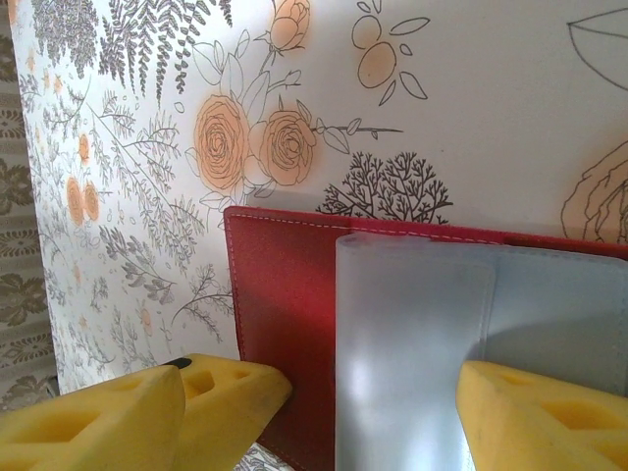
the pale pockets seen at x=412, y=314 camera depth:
9.9cm.
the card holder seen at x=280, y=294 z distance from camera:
13.9cm.
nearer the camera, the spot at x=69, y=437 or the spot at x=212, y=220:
The spot at x=69, y=437.
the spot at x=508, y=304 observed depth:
8.5cm.
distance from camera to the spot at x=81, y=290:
33.4cm.
